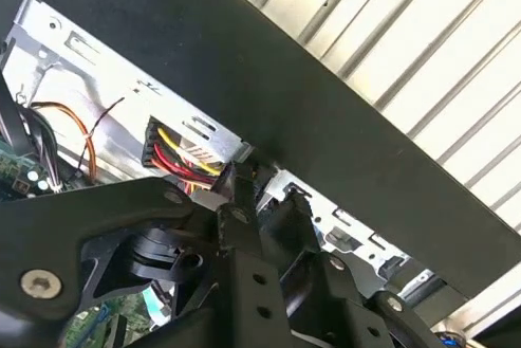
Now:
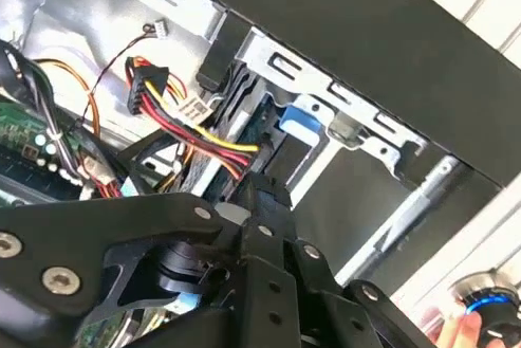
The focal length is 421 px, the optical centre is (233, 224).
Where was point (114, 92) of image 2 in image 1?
[113, 136]
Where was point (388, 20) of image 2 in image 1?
[392, 169]
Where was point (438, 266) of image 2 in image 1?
hidden
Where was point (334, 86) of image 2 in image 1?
[338, 211]
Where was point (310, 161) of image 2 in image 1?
hidden
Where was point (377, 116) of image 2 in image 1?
[372, 236]
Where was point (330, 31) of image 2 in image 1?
[341, 173]
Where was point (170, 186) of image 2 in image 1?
hidden
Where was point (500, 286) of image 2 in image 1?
[450, 330]
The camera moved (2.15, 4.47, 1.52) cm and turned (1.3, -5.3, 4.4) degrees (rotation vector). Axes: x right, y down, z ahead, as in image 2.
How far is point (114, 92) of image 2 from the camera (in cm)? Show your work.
Match in image 1: (113, 136)
Lens distortion: small
Without the rotation = (113, 136) rotated by (-1.3, 5.3, -4.4) degrees = (149, 155)
Disparity in y = 155 - 92 = 63 px
Pixels from centre = 155 - 224 = -69 px
Depth = (focal length * move down - pixels from centre * move ahead) / disparity = (421 * 4.47 - (-69) * 1.52) / 63 = (1881.87 - (-104.88)) / 63 = 1986.75 / 63 = 31.5 cm
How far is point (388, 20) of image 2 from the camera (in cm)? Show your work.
Match in image 1: (392, 169)
Lens distortion: small
Without the rotation = (392, 169) rotated by (-1.3, 5.3, -4.4) degrees = (433, 163)
Disparity in y = 163 - 20 = 143 px
Pixels from centre = 163 - 224 = -61 px
Depth = (focal length * move down - pixels from centre * move ahead) / disparity = (421 * 4.47 - (-61) * 1.52) / 143 = (1881.87 - (-92.72)) / 143 = 1974.59 / 143 = 13.8 cm
